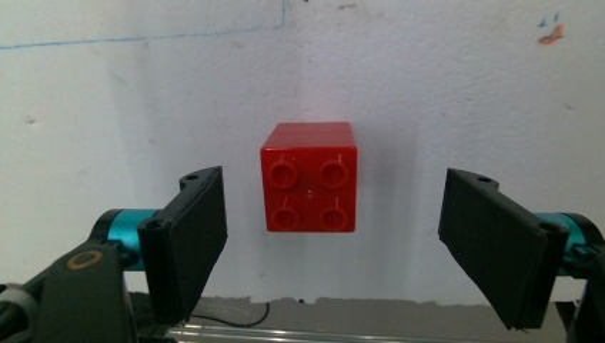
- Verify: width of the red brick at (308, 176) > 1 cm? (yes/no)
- yes
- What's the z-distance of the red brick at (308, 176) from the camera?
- 10.2 cm
